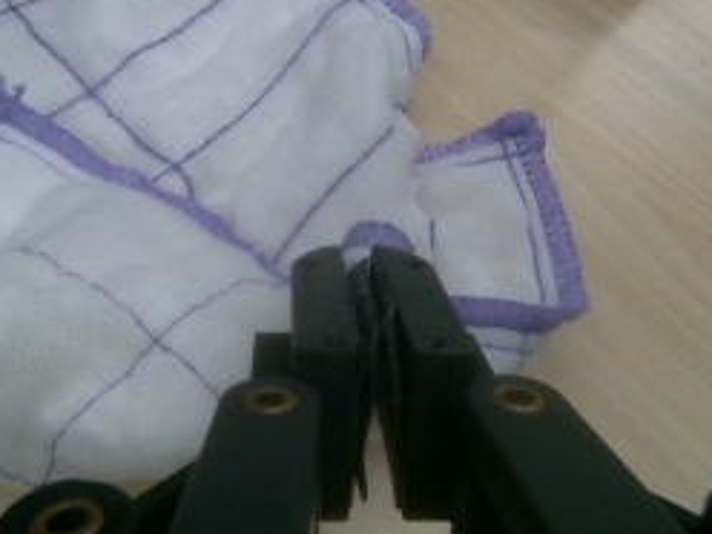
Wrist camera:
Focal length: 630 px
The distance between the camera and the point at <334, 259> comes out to 11.0 cm.
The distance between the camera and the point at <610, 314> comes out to 18.1 cm.
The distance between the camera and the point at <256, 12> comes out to 19.8 cm.
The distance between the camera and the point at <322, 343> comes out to 8.1 cm.
